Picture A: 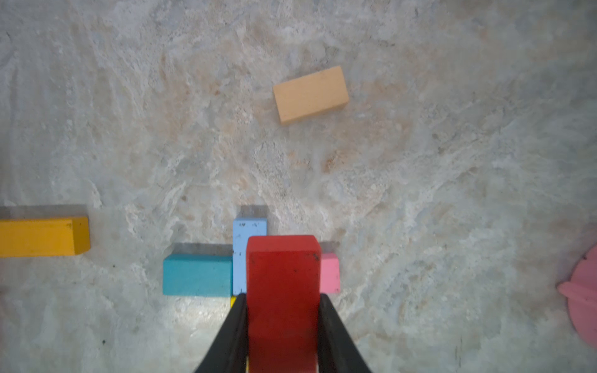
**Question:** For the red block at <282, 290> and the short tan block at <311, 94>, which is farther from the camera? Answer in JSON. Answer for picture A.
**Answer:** {"result": "short tan block"}

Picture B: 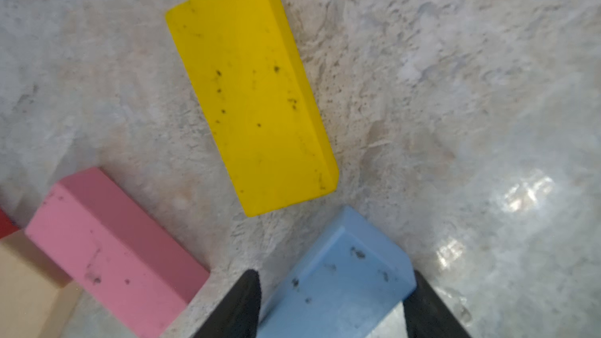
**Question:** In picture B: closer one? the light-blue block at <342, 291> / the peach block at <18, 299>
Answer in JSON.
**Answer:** {"result": "light-blue block"}

